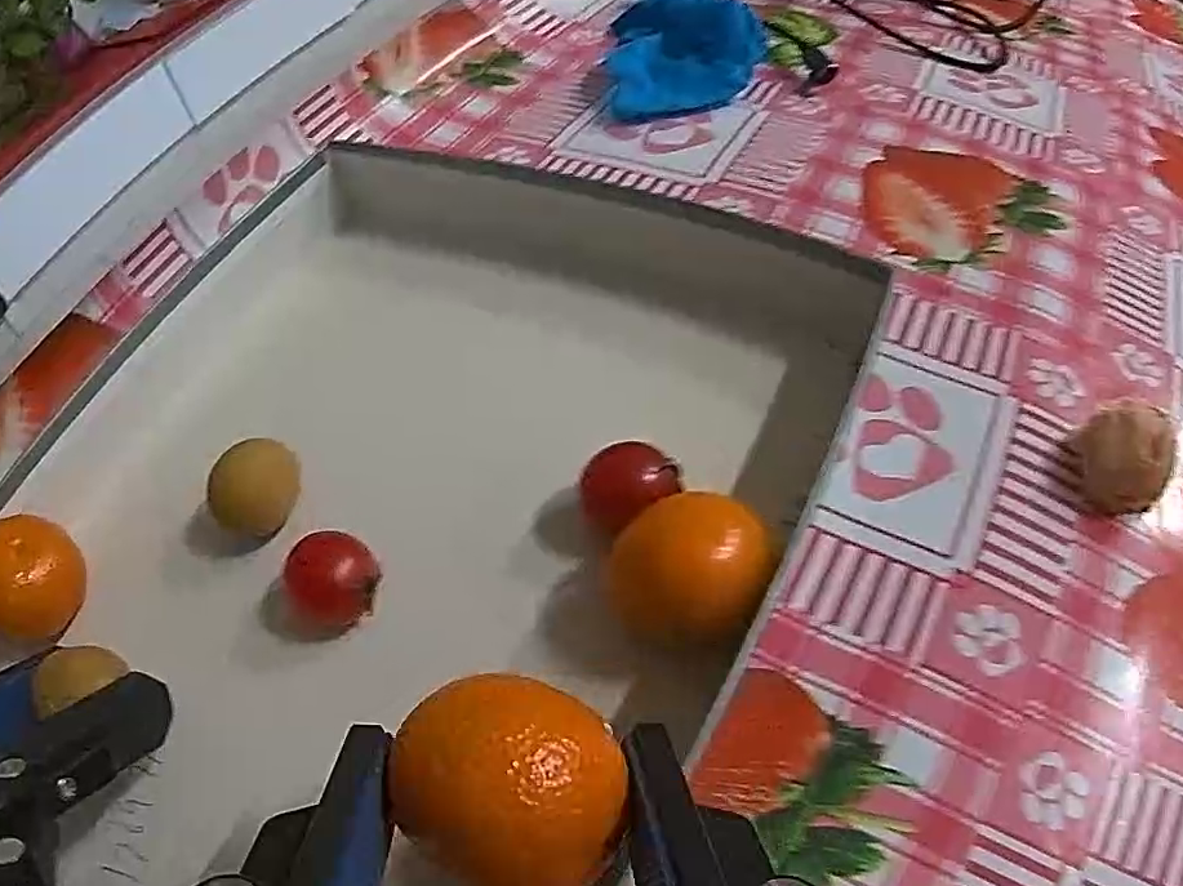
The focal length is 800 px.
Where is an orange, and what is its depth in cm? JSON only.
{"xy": [510, 791], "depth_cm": 9.9}
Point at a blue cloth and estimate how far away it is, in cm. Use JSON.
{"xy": [681, 45], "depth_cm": 31.3}
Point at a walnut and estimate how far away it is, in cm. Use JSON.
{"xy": [1123, 458], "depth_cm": 16.5}
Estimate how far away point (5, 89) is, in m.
1.146
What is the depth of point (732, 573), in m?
0.157
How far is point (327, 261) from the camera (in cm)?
28.1
